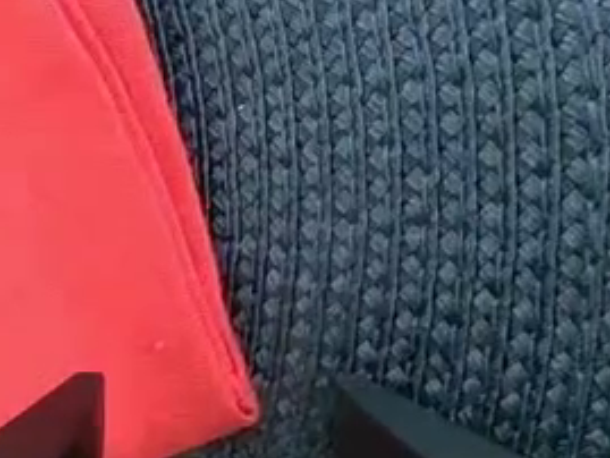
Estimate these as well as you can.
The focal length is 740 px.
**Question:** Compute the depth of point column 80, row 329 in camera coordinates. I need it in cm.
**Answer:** Depth: 12.1 cm.

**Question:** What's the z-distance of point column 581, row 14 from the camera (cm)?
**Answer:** It's 10.2 cm away.

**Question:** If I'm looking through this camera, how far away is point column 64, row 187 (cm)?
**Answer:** 12.2 cm, roughly.

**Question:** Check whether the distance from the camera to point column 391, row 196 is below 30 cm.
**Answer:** yes

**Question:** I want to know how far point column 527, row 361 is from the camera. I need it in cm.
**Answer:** 10.1 cm, roughly.

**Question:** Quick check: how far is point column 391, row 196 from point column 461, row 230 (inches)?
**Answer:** 0.4 in or so.

